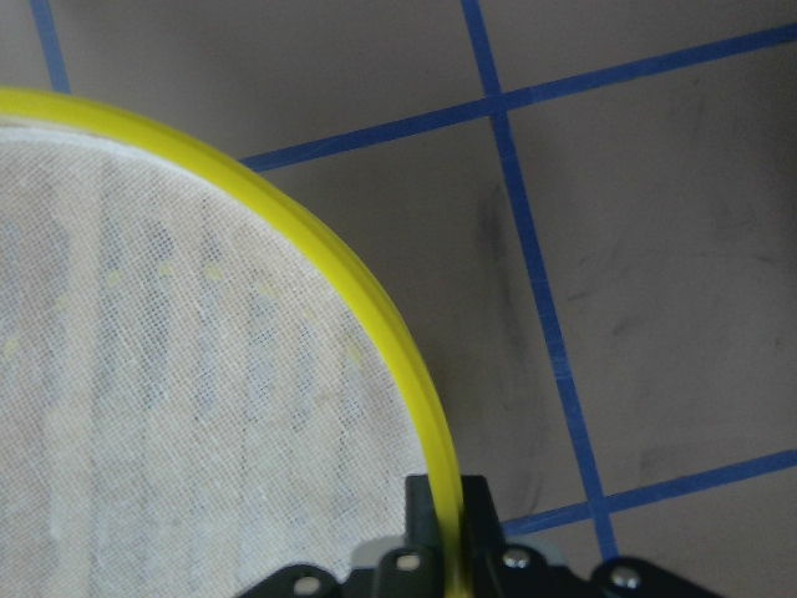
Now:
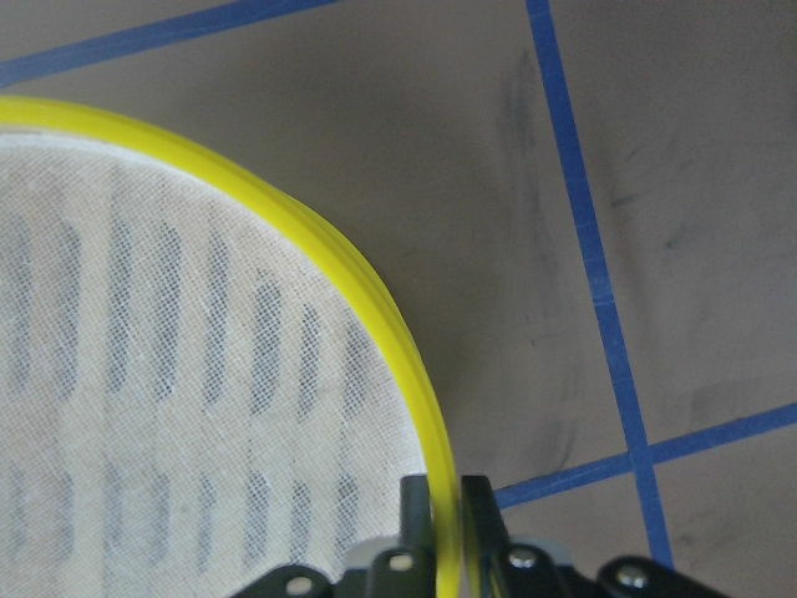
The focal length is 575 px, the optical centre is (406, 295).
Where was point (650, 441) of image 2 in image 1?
[606, 493]
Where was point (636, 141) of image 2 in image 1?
[586, 250]
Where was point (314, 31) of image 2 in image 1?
[339, 171]
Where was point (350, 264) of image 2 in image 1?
moved
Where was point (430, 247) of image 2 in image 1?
[424, 330]
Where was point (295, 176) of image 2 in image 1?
hidden
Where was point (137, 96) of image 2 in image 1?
hidden
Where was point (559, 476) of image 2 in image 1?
[529, 520]
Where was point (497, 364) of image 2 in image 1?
[477, 425]
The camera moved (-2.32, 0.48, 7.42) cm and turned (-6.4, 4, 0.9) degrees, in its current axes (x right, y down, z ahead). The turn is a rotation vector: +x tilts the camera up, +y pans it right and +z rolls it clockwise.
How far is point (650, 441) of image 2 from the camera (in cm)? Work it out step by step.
In image 1: (606, 493)
Lens distortion: small
Corrected for the turn = (606, 493) rotated by (6.4, -4, -0.9) degrees = (559, 418)
Shift in x = 559 - 650 = -91 px
Pixels from centre = 559 - 406 = 153 px
Depth = (focal length · move right - pixels from centre · move ahead) / shift = (575 · (-2.32) - 153 · 7.42) / (-91) = (-1334 - 1135.26) / (-91) = -2469.26 / (-91) = 27.1 cm
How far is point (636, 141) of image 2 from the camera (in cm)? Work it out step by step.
In image 1: (586, 250)
Lens distortion: small
Corrected for the turn = (586, 250) rotated by (6.4, -4, -0.9) degrees = (544, 183)
Shift in x = 544 - 636 = -92 px
Pixels from centre = 544 - 406 = 138 px
Depth = (focal length · move right - pixels from centre · move ahead) / shift = (575 · (-2.32) - 138 · 7.42) / (-92) = (-1334 - 1023.96) / (-92) = -2357.96 / (-92) = 25.6 cm
